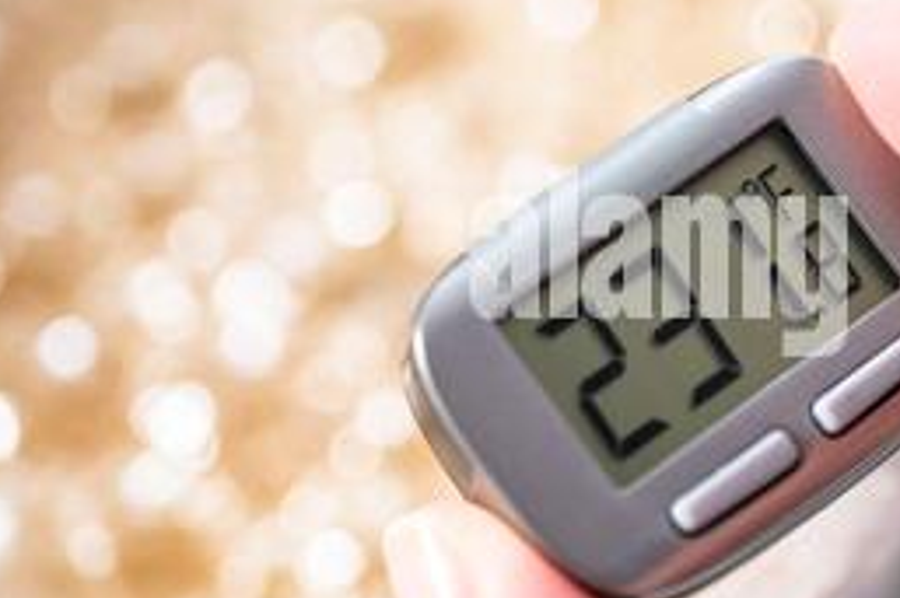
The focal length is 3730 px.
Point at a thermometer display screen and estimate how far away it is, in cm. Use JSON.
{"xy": [698, 305], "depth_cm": 27.7}
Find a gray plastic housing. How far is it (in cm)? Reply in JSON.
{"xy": [639, 522], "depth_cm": 27.1}
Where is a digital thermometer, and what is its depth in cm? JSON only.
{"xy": [702, 333], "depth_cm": 27.7}
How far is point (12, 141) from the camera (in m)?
0.366
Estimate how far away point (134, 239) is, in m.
0.358
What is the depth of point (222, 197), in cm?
36.0
